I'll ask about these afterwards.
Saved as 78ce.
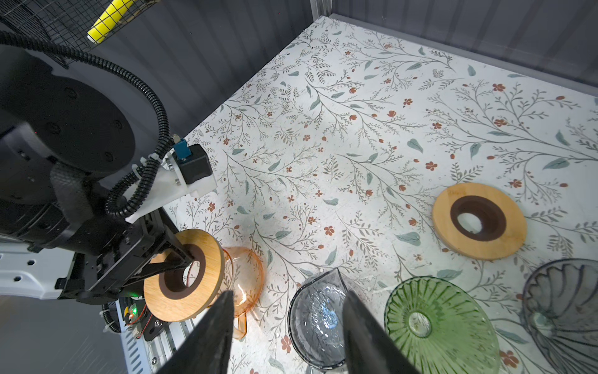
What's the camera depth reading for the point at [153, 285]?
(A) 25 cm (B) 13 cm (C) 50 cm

(A) 25 cm

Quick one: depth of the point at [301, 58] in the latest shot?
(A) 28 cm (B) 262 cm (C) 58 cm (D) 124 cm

(C) 58 cm

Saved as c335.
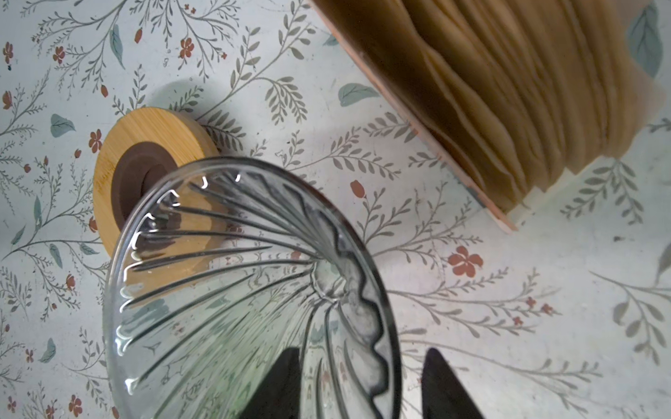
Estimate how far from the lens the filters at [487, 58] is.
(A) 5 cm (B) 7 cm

(B) 7 cm

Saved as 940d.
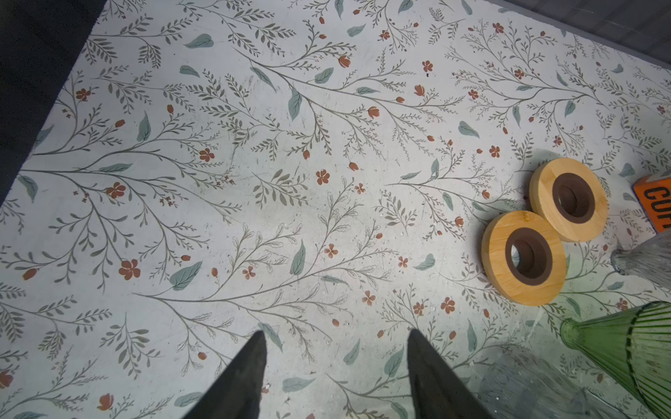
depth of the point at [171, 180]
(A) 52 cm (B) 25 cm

(B) 25 cm

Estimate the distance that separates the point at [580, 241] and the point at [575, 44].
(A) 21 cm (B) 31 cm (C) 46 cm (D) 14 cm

(B) 31 cm

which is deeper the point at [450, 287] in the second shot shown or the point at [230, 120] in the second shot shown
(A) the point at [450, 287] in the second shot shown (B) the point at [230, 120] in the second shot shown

(B) the point at [230, 120] in the second shot shown

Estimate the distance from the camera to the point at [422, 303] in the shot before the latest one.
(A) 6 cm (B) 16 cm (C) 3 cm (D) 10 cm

(B) 16 cm

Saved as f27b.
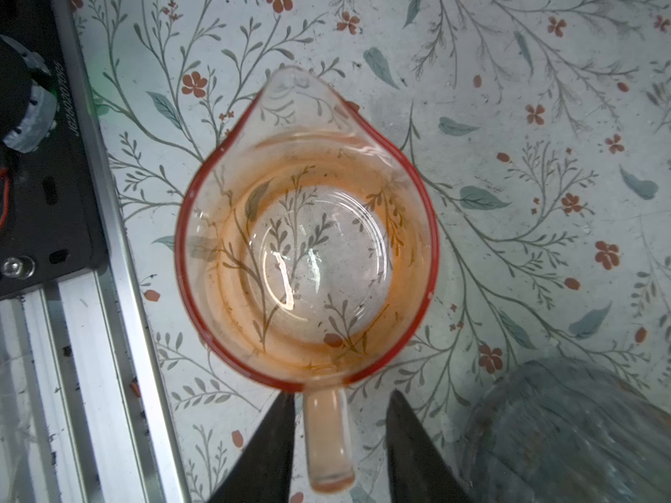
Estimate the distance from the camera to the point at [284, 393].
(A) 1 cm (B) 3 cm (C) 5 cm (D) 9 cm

(D) 9 cm

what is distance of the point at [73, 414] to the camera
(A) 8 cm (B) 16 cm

(B) 16 cm

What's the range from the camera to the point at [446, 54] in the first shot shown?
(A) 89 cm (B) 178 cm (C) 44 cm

(C) 44 cm

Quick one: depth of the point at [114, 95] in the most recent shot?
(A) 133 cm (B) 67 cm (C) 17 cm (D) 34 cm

(C) 17 cm

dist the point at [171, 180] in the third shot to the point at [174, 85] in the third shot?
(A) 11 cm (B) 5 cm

(A) 11 cm

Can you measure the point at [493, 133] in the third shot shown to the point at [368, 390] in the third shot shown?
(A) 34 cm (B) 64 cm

(A) 34 cm

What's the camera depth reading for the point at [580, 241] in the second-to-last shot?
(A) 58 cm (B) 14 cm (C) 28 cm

(C) 28 cm

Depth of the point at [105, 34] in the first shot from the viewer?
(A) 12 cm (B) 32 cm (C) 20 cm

(B) 32 cm

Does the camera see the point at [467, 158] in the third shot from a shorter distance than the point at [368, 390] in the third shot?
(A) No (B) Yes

(A) No

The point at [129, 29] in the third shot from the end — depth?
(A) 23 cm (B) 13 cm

(A) 23 cm

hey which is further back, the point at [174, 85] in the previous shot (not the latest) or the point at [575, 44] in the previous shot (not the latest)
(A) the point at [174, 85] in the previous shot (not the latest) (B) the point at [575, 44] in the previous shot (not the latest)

(B) the point at [575, 44] in the previous shot (not the latest)

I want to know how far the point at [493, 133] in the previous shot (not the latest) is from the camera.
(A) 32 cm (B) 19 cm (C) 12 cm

(A) 32 cm

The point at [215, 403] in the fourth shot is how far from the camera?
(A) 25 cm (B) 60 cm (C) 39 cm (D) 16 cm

(D) 16 cm

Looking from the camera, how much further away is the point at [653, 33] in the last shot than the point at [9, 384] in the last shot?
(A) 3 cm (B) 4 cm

(A) 3 cm

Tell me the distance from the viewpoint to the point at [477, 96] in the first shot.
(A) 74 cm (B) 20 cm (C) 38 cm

(C) 38 cm

